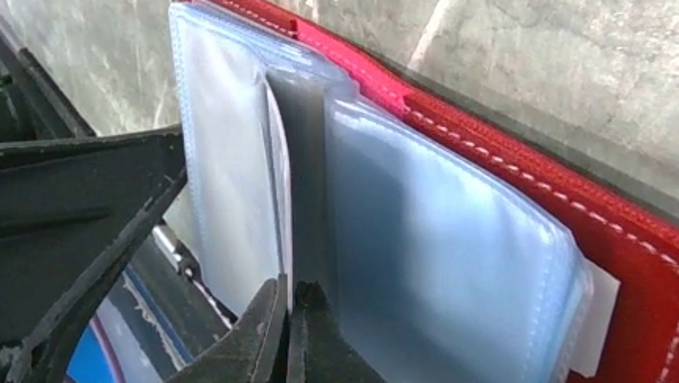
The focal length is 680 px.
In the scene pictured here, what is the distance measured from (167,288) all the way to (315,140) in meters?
0.195

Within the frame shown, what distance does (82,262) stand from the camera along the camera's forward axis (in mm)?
204

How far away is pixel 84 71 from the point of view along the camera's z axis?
1.065ft

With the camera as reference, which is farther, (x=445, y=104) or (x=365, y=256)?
(x=365, y=256)

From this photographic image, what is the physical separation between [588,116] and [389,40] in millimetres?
44

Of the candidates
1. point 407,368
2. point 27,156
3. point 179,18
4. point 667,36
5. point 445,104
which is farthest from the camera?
point 27,156

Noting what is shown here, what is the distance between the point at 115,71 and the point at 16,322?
121 millimetres

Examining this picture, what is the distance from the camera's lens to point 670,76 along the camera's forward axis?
8.5cm

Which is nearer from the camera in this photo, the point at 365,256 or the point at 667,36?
the point at 667,36

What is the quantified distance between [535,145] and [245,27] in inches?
3.20

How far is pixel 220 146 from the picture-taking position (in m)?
0.177

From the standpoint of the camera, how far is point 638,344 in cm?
9.7

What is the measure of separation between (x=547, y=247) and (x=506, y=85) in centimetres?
2.6

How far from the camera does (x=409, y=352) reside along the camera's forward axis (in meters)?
0.140

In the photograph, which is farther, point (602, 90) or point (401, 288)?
point (401, 288)

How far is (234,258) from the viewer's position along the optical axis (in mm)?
190

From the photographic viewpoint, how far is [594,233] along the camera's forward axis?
0.320 feet

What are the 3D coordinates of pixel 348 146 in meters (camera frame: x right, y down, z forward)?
(0.002, -0.009, 0.139)

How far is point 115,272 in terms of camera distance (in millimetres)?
210

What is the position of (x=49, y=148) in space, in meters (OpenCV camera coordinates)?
(-0.088, -0.013, 0.205)

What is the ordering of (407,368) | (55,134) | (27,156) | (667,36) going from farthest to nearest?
(55,134), (27,156), (407,368), (667,36)

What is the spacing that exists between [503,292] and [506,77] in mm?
34

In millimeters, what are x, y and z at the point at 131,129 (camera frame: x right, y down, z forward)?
(-89, -26, 290)
